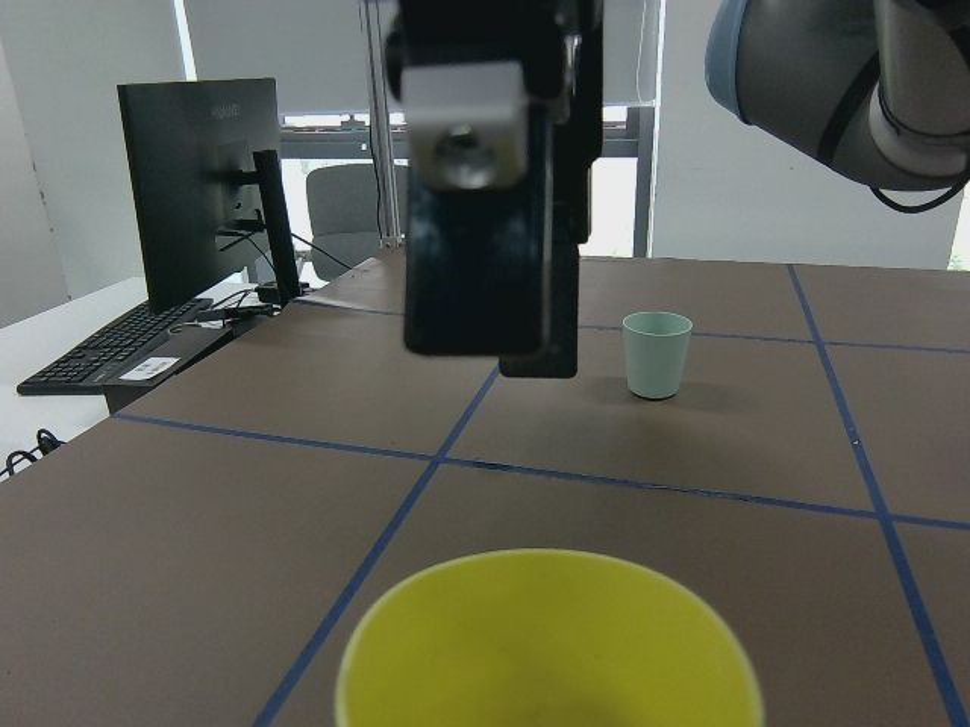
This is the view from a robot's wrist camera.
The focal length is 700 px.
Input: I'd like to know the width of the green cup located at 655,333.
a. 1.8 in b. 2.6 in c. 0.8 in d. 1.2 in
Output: b. 2.6 in
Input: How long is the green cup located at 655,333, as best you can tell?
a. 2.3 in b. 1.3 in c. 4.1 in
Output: c. 4.1 in
